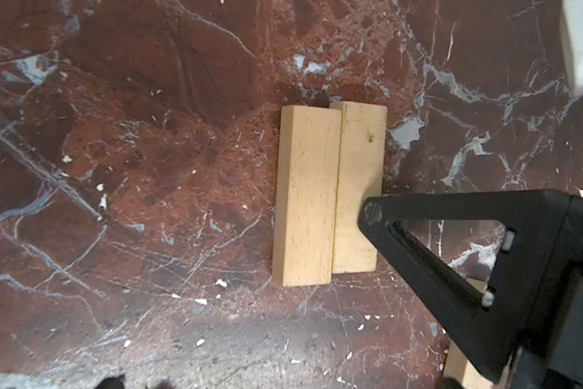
### Give me the depth of the plain light-wood plank at pixel (x=309, y=135). I need it in metres.
0.183 m

### In the real world, how wide is the plain light-wood plank at pixel (x=309, y=135) in metres?
0.027 m

